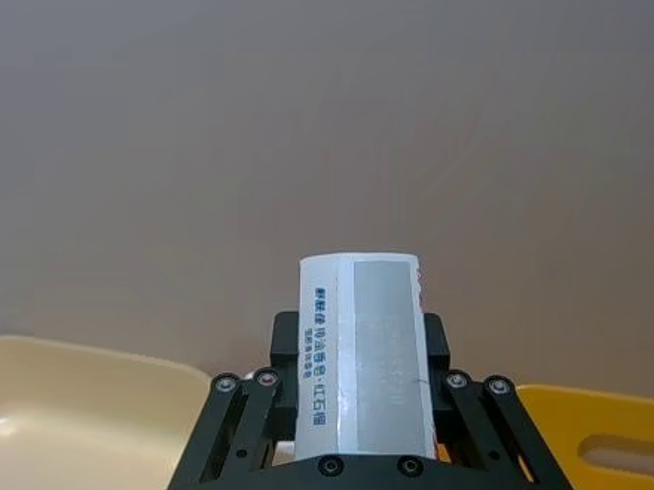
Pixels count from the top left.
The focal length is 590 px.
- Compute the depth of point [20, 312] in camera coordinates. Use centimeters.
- 47.5 centimeters
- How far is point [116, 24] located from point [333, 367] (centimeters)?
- 27.1 centimeters
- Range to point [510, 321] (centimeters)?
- 35.9 centimeters
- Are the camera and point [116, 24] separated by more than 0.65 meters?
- no
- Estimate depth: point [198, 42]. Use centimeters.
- 32.3 centimeters
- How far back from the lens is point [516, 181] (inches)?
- 12.4 inches
